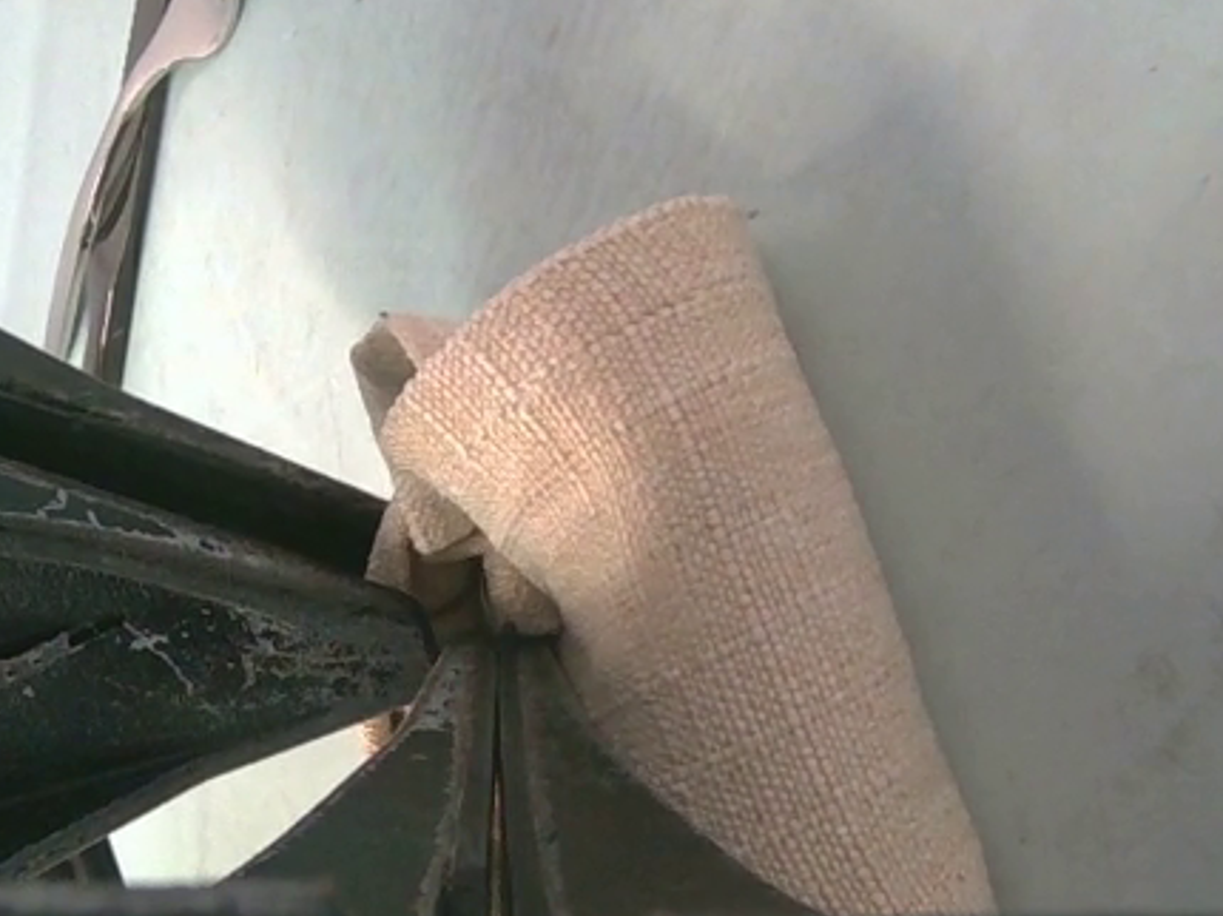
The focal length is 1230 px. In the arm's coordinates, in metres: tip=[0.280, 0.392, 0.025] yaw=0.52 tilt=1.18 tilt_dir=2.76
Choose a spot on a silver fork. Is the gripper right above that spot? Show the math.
Silver fork: pixel (203, 4)
Going straight down, the gripper lands at: (497, 654)
Offset right in the picture ≈ -0.110 m
Offset up in the picture ≈ 0.108 m
Picture right, in the arm's axes = (cos(yaw), sin(yaw)) = (cos(0.52), sin(0.52)) = (0.868, 0.497)
Picture up, in the arm's axes = (-sin(yaw), cos(yaw)) = (-0.497, 0.868)
Move = offset right * picture right + offset up * picture up = -0.110 * (0.868, 0.497) + 0.108 * (-0.497, 0.868) = (-0.149, 0.039) m
New position = tip + move = (0.280, 0.392) + (-0.149, 0.039) = (0.131, 0.431) m
Length of the move = sqrt((-0.149)^2 + 0.039^2) = 0.154 m
Lined up (within 0.02 m)? 0.154 >= 0.02, so no
